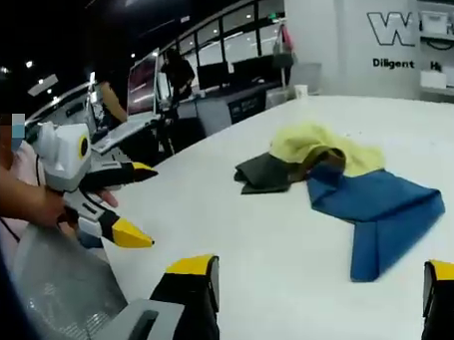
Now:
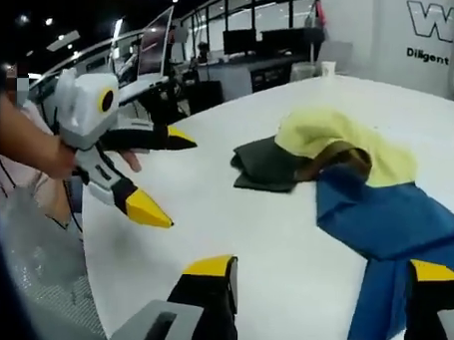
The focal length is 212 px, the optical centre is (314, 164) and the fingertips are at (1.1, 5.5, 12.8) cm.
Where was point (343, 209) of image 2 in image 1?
[329, 195]
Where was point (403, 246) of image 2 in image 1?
[380, 211]
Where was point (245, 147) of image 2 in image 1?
[246, 163]
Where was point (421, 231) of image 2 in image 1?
[393, 200]
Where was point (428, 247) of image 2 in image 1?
[400, 209]
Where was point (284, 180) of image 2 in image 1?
[281, 183]
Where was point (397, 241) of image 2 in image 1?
[375, 209]
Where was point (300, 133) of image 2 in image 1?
[289, 144]
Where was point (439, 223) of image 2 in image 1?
[407, 193]
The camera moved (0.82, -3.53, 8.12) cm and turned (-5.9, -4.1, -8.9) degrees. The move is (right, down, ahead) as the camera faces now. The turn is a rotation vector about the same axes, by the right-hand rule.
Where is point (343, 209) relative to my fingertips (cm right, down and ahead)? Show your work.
Match in image 1: (329, 195)
Lens distortion: small
Corrected for the turn = (329, 195) rotated by (5.9, 4.1, 8.9) degrees = (341, 176)
Shift in y = 176 - 209 = -33 px
Pixels from centre = 176 - 164 = 12 px
Depth = (focal length * move down - pixels from centre * move ahead) / shift = (212 * (-3.53) - 12 * 8.12) / (-33) = (-748.36 - 97.44) / (-33) = -845.8 / (-33) = 25.6 cm
Right of the camera = (x - centre x) * depth / focal length = (343 - 314) * 25.6 / 212 = 3.5 cm
Down from the camera = (y - centre y) * depth / focal length = (209 - 164) * 25.6 / 212 = 5.4 cm
From the fingertips = (right, down, depth) - fingertips = (3.5, 5.4, 25.6) - (1.1, 5.5, 12.8) = (2.4, -0.1, 12.8) cm
Between the fingers? no
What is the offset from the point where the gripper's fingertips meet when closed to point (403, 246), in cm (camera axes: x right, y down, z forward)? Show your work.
Match in image 1: (380, 211)
Lens distortion: too large to triangulate
Depth ~ 19.4 cm
Right of the camera ~ 9.2 cm
Down from the camera ~ 8.5 cm
From the fingertips = (right, down, depth) - fingertips = (9.2, 8.5, 19.4) - (1.1, 5.5, 12.8) = (8.1, 3.0, 6.6) cm
Between the fingers? no
